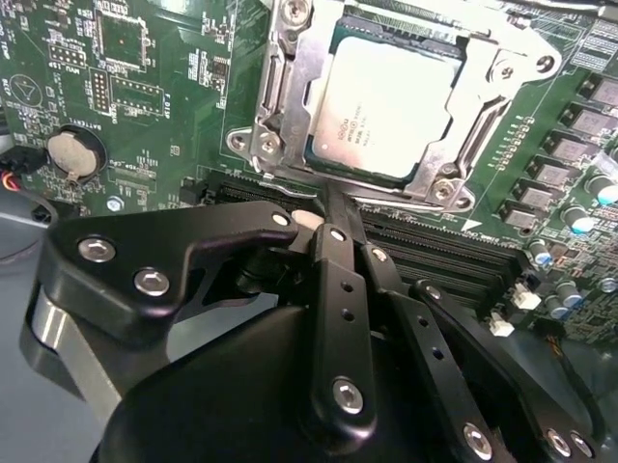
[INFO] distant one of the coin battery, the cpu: The coin battery
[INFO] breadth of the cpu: 44 mm
